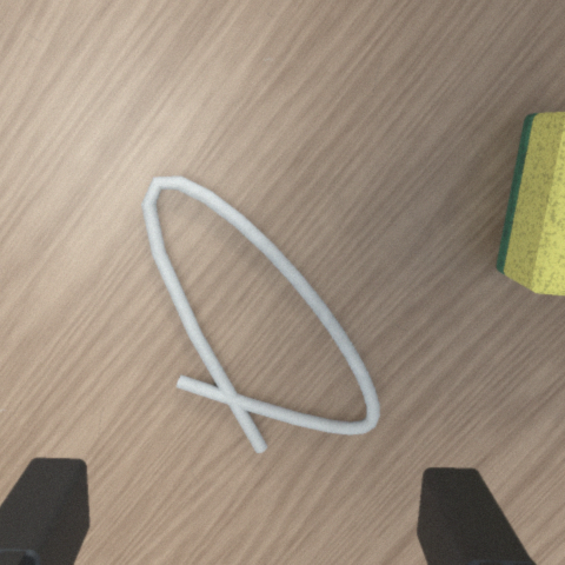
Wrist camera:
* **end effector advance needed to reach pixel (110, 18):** 0.115 metres
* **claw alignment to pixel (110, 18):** 0.048 metres left; 0.098 metres up
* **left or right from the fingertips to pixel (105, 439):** left
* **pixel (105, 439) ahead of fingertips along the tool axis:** 0.112 metres
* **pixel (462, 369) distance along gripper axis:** 0.116 metres
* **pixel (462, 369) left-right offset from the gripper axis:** 0.076 metres right
